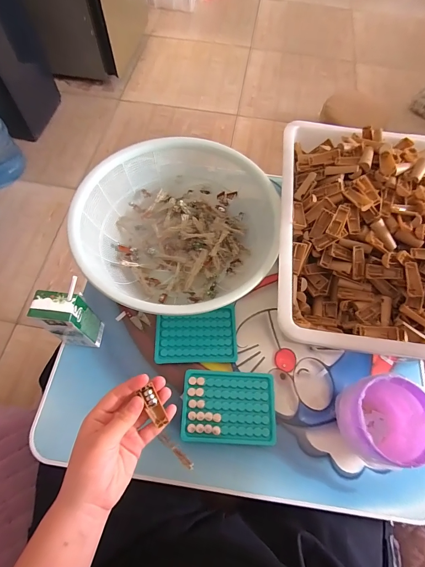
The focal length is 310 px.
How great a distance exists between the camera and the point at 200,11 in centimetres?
200.0

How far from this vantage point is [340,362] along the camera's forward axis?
511 mm

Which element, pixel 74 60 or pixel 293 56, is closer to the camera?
pixel 74 60

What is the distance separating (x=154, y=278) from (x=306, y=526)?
0.43 m

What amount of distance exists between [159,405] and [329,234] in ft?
1.10

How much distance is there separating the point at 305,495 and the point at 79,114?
5.739 ft

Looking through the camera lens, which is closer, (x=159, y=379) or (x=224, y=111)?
(x=159, y=379)

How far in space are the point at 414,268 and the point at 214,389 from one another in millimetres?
339

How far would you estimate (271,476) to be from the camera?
0.46m

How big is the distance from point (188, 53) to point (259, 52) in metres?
0.40

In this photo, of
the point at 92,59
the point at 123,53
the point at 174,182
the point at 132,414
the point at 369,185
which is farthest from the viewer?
the point at 123,53

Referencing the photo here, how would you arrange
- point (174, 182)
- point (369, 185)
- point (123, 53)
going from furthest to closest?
point (123, 53) > point (174, 182) > point (369, 185)

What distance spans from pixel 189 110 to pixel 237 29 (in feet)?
2.64

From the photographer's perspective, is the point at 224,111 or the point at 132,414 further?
the point at 224,111

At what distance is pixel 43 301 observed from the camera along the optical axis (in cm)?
38.8

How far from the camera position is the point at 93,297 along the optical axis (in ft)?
1.72

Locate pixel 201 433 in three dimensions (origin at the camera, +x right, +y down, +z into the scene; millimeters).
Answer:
(-15, 206, 427)

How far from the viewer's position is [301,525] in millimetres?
419

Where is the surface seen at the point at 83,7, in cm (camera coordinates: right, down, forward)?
(-56.1, -120.1, 135.5)

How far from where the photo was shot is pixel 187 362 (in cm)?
49.5

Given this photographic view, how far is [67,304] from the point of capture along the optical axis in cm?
38.9

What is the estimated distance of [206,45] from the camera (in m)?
1.84

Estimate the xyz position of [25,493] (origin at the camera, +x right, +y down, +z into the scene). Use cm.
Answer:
(-28.6, 32.1, 47.7)
